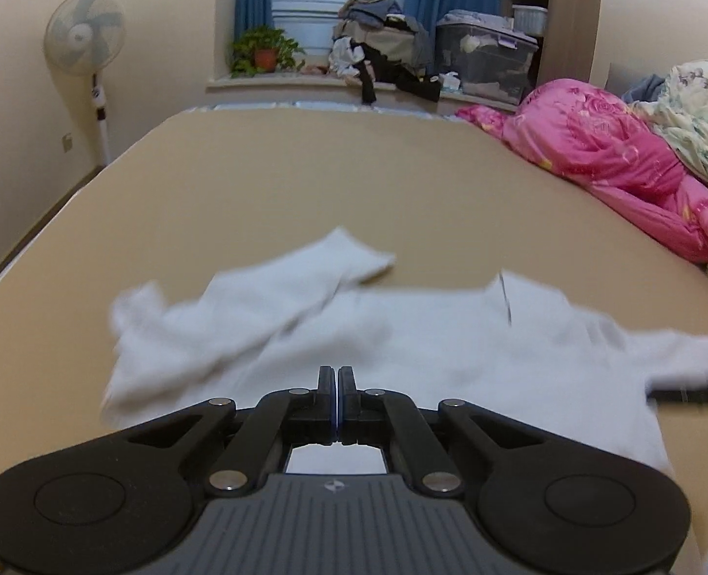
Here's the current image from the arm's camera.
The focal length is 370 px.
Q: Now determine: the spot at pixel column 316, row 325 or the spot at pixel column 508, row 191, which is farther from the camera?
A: spot at pixel column 508, row 191
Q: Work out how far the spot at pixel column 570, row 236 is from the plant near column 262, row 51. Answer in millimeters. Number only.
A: 1929
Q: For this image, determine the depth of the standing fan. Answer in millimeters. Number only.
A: 971
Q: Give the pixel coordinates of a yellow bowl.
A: not in the image
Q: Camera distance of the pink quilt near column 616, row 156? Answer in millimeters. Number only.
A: 788
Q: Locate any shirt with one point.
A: column 421, row 342
